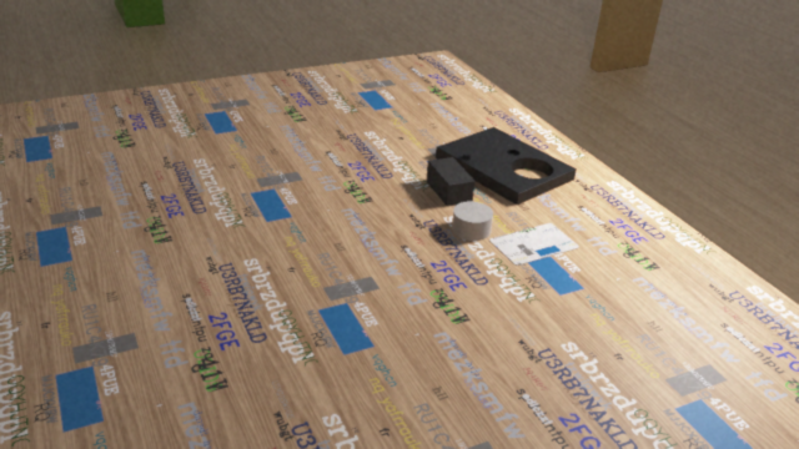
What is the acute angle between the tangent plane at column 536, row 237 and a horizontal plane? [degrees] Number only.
0

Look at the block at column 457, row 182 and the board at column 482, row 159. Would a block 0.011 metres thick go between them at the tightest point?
Yes.

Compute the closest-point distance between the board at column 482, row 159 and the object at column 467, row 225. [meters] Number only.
0.061

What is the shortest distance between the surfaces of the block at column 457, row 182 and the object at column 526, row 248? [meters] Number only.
0.076

